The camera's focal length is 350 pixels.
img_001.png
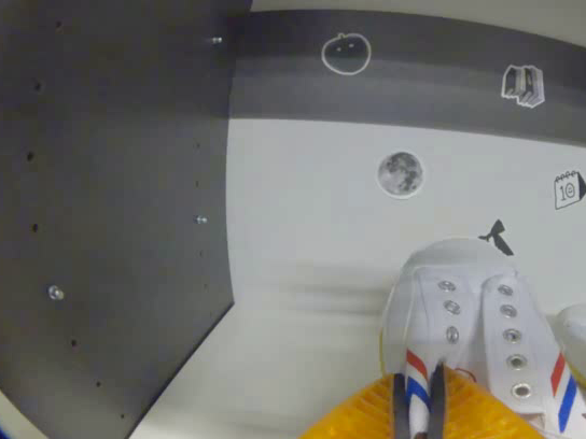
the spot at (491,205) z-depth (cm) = 28.6
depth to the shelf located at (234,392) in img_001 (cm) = 25.3
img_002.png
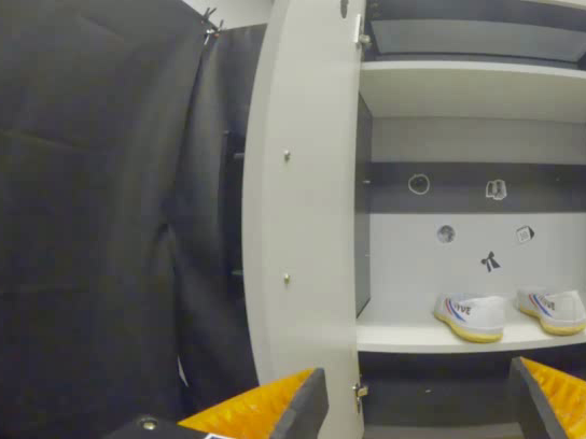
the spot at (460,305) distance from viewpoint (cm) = 50.9
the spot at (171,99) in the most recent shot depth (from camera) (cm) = 122.0
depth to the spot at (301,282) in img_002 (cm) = 31.1
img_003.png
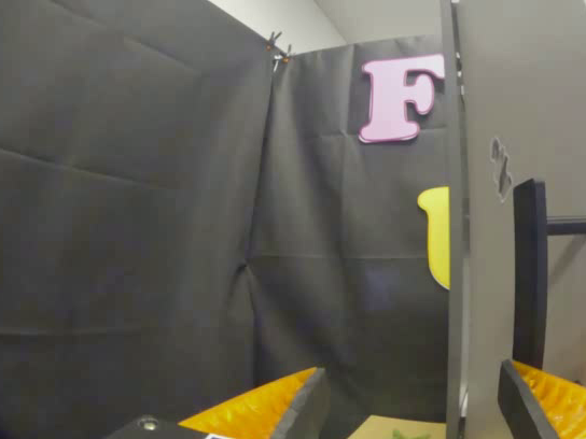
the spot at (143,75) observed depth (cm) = 86.8
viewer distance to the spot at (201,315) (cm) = 98.4
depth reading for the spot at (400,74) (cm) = 107.6
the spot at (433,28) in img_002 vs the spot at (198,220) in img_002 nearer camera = spot at (433,28) in img_002
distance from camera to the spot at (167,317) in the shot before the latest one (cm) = 113.6
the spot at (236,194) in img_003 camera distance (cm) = 116.1
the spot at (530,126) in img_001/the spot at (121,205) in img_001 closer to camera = spot at (121,205) in img_001
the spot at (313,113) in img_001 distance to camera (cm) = 30.0
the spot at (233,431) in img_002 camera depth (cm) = 9.6
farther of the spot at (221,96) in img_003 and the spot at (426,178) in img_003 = spot at (221,96) in img_003
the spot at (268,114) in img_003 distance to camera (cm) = 131.2
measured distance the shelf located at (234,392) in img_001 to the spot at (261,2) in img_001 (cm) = 40.0
